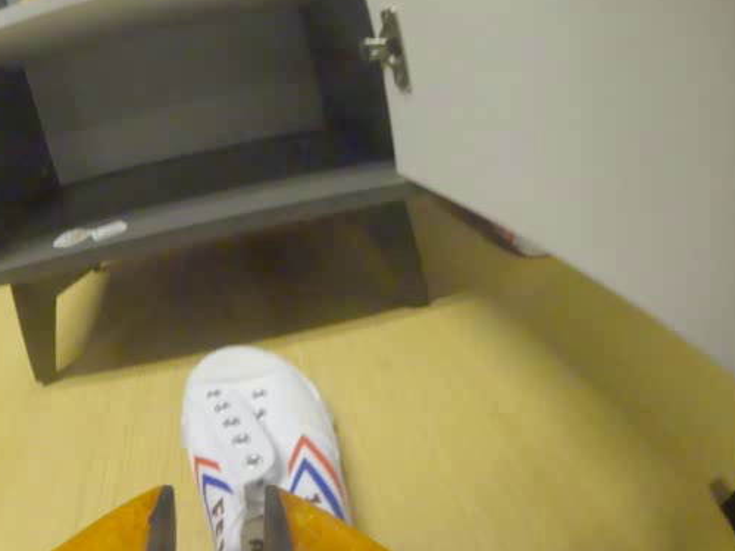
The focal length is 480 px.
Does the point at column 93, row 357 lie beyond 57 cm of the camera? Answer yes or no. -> No
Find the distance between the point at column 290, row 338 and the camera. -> Maybe 37.6 cm.
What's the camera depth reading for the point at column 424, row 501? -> It's about 22.9 cm away.
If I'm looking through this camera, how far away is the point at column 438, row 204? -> Roughly 63.8 cm from the viewpoint.
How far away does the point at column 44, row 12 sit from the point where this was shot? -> 21.4 cm from the camera.
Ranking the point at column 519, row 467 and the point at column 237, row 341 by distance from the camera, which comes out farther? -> the point at column 237, row 341
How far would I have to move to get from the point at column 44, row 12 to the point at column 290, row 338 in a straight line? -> ~33.3 cm
